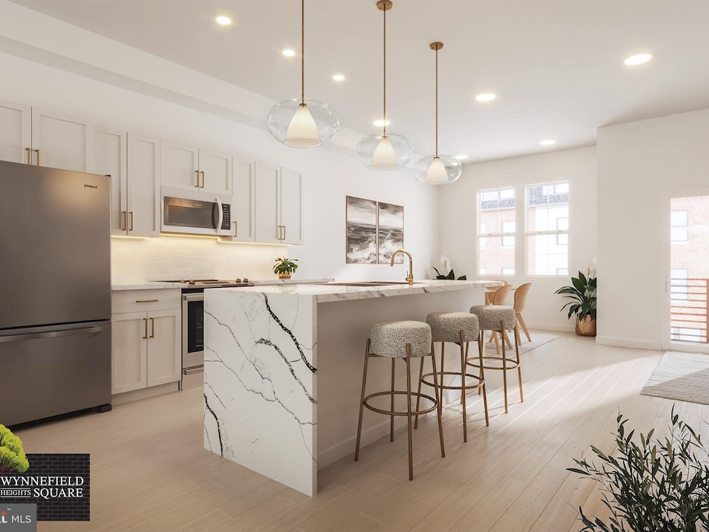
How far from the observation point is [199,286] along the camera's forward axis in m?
4.22

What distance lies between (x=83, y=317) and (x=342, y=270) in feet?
12.4

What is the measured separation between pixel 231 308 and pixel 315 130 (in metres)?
1.13

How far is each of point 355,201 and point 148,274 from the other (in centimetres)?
332

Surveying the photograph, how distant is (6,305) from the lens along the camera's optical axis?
3.00 meters

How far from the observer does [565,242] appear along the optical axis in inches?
297

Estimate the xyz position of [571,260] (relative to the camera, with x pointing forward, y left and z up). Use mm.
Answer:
(7468, -3429, 92)

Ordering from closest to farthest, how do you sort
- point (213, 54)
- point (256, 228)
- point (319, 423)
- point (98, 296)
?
point (319, 423), point (98, 296), point (213, 54), point (256, 228)

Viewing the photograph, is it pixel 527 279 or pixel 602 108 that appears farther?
pixel 527 279

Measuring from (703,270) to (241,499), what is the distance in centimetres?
589

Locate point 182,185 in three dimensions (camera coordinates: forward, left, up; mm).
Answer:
(4455, 1636, 769)

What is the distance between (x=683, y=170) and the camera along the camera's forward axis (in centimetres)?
568

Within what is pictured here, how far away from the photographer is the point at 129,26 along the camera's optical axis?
3651 millimetres

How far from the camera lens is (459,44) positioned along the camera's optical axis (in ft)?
13.0

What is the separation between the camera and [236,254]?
5.24 metres

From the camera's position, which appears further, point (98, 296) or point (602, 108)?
point (602, 108)

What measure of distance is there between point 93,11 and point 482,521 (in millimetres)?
4099

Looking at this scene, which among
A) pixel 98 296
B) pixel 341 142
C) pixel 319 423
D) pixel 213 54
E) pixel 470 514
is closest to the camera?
pixel 470 514

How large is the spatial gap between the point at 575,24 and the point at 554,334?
4.84m

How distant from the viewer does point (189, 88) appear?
4.46 m

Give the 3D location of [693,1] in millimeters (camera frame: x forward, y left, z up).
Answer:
(3347, -2398, 1873)

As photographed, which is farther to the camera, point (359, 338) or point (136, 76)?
point (136, 76)

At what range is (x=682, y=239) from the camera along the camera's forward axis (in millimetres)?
5756
